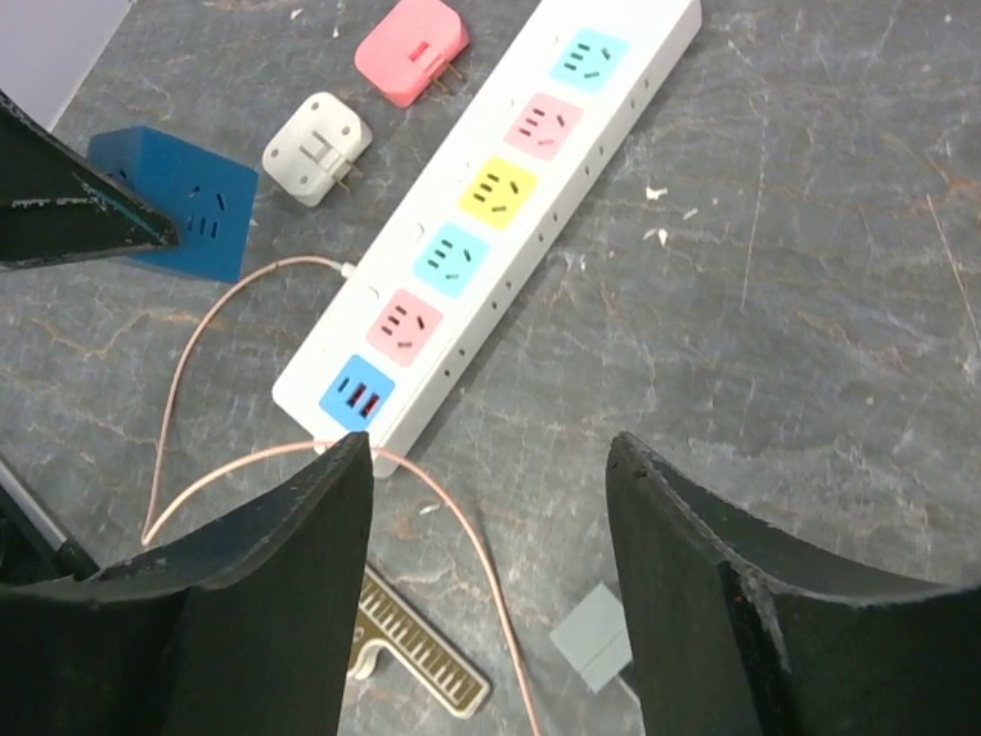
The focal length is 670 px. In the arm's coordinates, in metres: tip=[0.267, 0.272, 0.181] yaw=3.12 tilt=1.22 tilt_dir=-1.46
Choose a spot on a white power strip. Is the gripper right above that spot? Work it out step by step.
White power strip: at (511, 172)
Spot straight below the gripper: (623, 514)
Gap right in the picture ≈ -0.042 m
Gap up in the picture ≈ 0.169 m
Picture right, in the arm's axes = (cos(yaw), sin(yaw)) = (cos(3.12), sin(3.12)) = (-1.000, 0.022)
Picture up, in the arm's axes = (-sin(yaw), cos(yaw)) = (-0.022, -1.000)
Move = gap right · picture right + gap up · picture up = -0.042 · (-1.000, 0.022) + 0.169 · (-0.022, -1.000) = (0.038, -0.170) m
New position = tip + move = (0.267, 0.272) + (0.038, -0.170) = (0.305, 0.102) m
Distance to move = √(0.038² + (-0.170)²) = 0.174 m
Lined up (within 0.02 m)? 0.174 ≥ 0.02, so no
